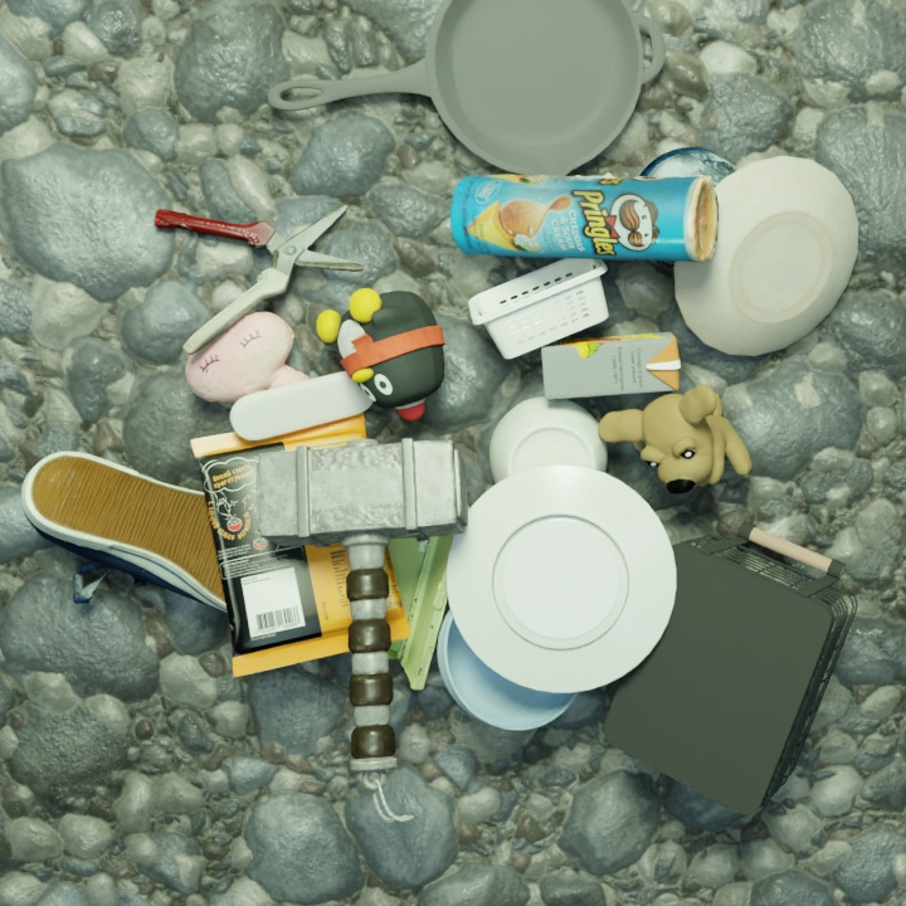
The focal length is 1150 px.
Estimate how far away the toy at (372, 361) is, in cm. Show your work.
Edges: (326, 310), (412, 421)
Physical size ≈ 12.8 cm
Apparent size = √((412 − 326)² + (421 − 310)²) = 140 px
Distance from the camera = focal length × physical size ÷ apparent size = 1150 × 12.8 ÷ 140 = 105.1 cm
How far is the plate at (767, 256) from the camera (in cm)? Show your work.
Edges: (766, 158), (766, 354)
Physical size ≈ 17.9 cm
Apparent size = 354 − 158 = 196 px
Distance from the camera = focal length × physical size ÷ apparent size = 1150 × 17.9 ÷ 196 = 105.0 cm
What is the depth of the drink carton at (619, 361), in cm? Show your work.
Edges: (542, 371), (680, 361)
Physical size ≈ 12.8 cm
Apparent size = √((680 − 542)² + (371 − 361)²) = 138 px
Distance from the camera = focal length × physical size ÷ apparent size = 1150 × 12.8 ÷ 138 = 106.7 cm
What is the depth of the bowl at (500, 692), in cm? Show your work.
Edges: (440, 626), (567, 709)
Physical size ≈ 14.6 cm
Apparent size = √((567 − 440)² + (709 − 626)²) = 152 px
Distance from the camera = focal length × physical size ÷ apparent size = 1150 × 14.6 ÷ 152 = 110.5 cm
